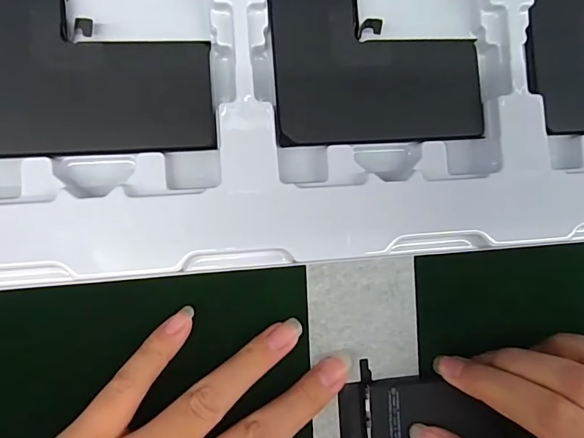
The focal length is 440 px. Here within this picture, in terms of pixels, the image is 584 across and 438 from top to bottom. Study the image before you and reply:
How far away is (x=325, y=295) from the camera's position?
0.648ft

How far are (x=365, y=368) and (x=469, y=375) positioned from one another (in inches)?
1.74

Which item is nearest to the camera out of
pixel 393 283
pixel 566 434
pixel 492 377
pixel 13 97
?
pixel 13 97

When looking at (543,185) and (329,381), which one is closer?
(543,185)

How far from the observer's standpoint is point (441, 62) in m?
0.163

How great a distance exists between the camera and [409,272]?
20.2 centimetres

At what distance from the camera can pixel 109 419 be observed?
6.47 inches

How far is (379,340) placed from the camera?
201mm

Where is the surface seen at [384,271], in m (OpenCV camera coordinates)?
(0.043, 0.024, 0.201)

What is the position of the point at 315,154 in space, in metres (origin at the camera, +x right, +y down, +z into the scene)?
(0.009, -0.024, 0.159)

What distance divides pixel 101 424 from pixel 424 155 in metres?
0.154

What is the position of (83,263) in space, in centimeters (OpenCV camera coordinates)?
(-6.4, 1.4, 13.5)

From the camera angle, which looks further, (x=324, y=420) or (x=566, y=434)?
(x=324, y=420)

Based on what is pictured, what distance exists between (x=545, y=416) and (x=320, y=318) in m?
0.093

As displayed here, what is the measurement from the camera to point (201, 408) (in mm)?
168

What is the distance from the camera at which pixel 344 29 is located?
0.156 m

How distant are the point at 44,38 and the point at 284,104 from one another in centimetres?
8.1

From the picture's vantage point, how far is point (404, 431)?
19.5 centimetres

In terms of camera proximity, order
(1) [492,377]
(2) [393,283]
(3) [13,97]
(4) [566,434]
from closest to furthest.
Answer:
1. (3) [13,97]
2. (4) [566,434]
3. (1) [492,377]
4. (2) [393,283]

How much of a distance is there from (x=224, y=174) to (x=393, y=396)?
12.6cm

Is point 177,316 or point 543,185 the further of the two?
point 177,316

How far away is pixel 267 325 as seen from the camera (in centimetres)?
19.1

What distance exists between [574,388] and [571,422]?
0.012 m
